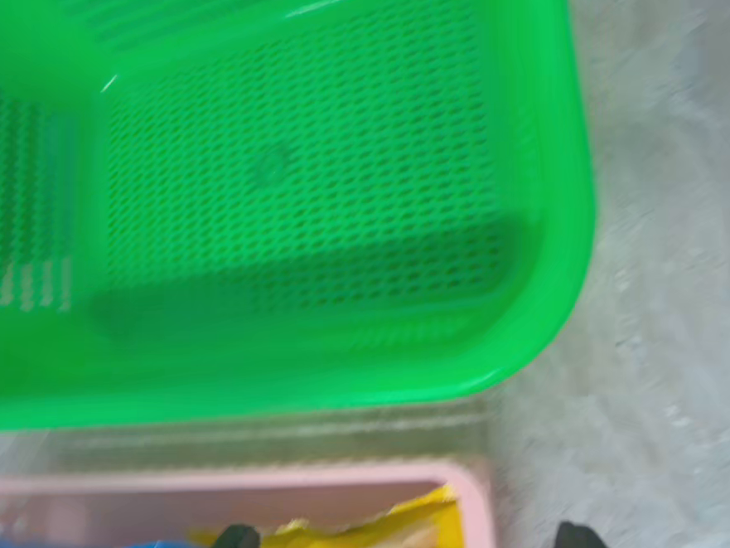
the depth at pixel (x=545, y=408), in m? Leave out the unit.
0.286
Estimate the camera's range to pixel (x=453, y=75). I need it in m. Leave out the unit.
0.323
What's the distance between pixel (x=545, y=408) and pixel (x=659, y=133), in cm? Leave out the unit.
14.5
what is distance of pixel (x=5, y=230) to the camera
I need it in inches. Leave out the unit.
15.2
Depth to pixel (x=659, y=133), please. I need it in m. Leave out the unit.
0.272
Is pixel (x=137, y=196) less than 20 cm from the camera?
no
